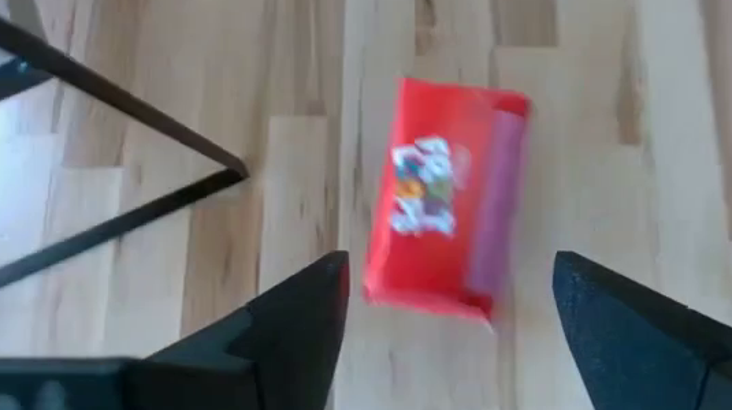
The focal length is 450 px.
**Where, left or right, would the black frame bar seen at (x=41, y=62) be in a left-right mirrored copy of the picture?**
right

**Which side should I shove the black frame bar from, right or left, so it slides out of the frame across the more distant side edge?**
left

